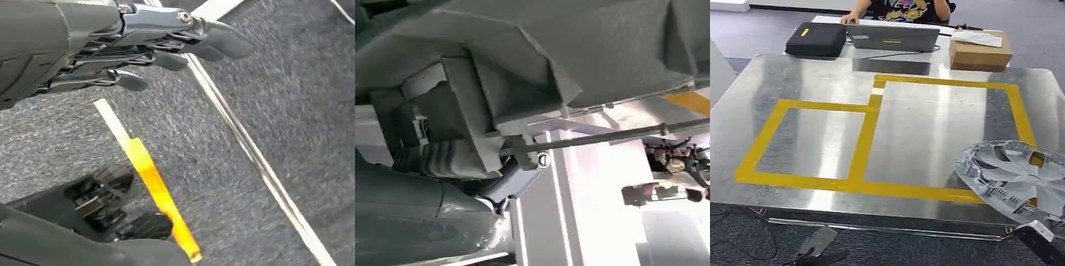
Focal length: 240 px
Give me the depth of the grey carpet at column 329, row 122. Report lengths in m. 0.54
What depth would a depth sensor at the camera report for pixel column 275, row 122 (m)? 0.54
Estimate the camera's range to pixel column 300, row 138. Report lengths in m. 0.54
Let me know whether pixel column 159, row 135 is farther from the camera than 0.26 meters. Yes
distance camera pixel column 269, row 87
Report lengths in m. 0.54
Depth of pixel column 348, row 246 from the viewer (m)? 0.52
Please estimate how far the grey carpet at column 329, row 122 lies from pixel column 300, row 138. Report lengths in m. 0.08
